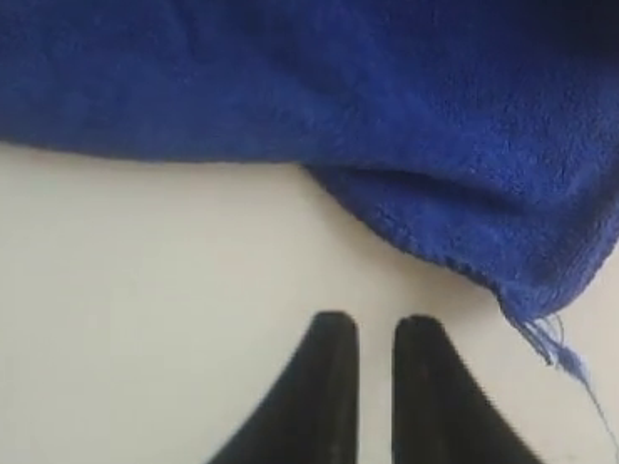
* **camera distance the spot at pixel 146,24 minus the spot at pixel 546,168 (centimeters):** -3.6
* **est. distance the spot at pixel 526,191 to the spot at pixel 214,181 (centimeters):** 9.5
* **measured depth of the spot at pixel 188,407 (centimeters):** 24.3
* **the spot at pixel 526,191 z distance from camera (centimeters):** 25.1
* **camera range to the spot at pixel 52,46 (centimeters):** 21.1
